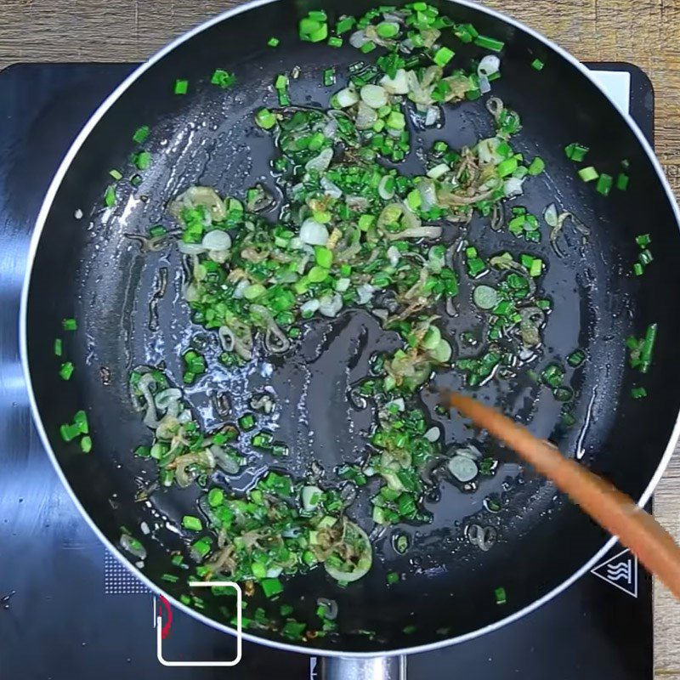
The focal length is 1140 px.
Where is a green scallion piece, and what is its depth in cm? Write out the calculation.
Location: (648, 348)
Endpoints: (643, 372), (652, 324)
Apparent size = √((652 - 643)² + (372 - 324)²) = 49 px
Physical size ≈ 2.1 cm
Depth = focal length × physical size / apparent size = 1140 × 2.1 / 49 = 48.9 cm
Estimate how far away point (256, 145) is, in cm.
49.0
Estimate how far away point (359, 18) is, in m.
0.476
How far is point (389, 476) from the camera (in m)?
0.481
